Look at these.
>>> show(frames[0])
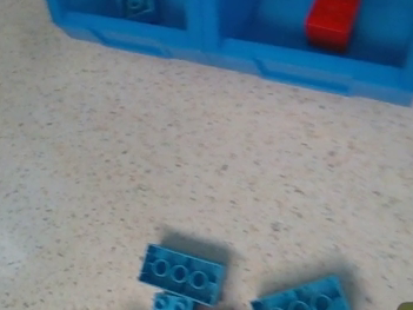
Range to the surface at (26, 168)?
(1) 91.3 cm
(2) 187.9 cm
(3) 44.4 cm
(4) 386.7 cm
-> (3) 44.4 cm
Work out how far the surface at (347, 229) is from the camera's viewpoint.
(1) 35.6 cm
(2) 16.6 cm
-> (1) 35.6 cm
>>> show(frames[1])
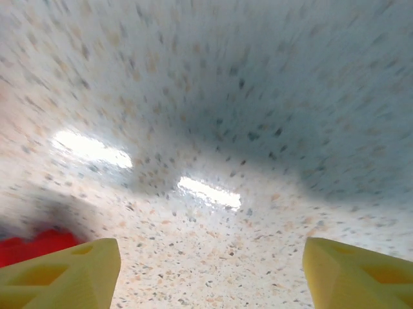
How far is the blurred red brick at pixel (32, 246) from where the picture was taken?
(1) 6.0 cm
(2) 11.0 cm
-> (2) 11.0 cm
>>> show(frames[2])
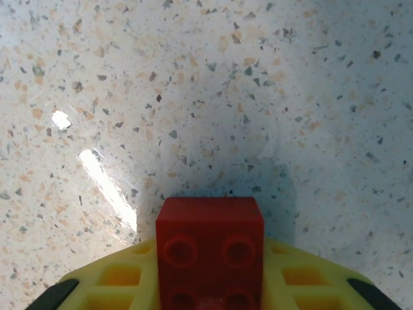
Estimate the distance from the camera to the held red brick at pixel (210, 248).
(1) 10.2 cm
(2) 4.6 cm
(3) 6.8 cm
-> (3) 6.8 cm
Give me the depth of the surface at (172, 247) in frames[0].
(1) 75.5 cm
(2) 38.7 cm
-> (2) 38.7 cm
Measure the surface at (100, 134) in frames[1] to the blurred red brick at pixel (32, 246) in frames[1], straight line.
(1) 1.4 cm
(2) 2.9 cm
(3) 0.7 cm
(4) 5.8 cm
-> (4) 5.8 cm
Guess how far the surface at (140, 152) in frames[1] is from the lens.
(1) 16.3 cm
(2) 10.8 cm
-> (2) 10.8 cm
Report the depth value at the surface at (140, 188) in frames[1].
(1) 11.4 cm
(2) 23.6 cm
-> (1) 11.4 cm
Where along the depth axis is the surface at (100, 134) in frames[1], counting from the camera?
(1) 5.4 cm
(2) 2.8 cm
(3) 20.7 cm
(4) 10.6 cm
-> (4) 10.6 cm
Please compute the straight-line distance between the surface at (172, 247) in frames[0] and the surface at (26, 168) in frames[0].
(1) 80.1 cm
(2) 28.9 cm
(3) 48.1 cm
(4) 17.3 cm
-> (4) 17.3 cm
